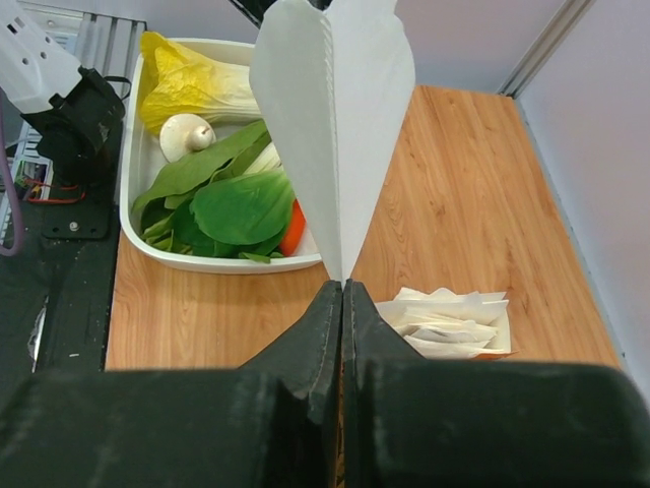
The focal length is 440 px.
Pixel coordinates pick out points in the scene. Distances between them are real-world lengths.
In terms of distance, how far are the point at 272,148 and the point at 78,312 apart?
12.53 inches

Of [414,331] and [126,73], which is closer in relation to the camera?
[414,331]

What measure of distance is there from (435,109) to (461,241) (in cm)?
28.1

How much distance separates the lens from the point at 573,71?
766mm

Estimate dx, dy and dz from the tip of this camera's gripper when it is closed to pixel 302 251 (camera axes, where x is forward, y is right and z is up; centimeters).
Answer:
(43.6, -3.0, 0.7)

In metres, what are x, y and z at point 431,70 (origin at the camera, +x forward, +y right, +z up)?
(0.857, 0.212, 0.345)

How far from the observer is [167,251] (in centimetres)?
49.4

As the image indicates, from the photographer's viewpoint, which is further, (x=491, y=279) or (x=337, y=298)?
(x=491, y=279)

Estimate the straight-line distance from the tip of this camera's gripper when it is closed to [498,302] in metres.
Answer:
0.369

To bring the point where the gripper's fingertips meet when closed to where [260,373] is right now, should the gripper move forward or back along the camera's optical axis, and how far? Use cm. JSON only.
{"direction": "back", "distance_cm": 11.4}

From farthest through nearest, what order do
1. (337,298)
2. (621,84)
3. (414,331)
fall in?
(621,84) > (414,331) > (337,298)

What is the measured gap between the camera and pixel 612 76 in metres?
0.690

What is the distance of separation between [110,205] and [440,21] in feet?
2.054

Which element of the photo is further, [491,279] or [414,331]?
[491,279]

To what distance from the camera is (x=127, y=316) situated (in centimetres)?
50.9

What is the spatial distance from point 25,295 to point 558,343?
696 mm

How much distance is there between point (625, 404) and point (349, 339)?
0.065 meters

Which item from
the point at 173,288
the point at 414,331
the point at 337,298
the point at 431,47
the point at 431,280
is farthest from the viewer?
the point at 431,47

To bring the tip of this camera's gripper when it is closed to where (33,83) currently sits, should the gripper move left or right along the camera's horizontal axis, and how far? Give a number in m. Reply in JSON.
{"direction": "left", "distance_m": 0.276}

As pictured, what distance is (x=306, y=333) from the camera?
3.83 inches

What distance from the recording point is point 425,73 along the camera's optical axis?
0.862 metres

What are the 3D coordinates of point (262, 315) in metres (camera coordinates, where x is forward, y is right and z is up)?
(0.546, -0.077, -0.089)

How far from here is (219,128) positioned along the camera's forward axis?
637 millimetres

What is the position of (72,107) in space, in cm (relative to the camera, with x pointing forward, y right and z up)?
(44.6, -25.4, 13.8)

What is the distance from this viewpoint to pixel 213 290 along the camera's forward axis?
54.7 centimetres

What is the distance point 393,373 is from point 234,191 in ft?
1.585

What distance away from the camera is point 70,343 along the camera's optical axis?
479 millimetres
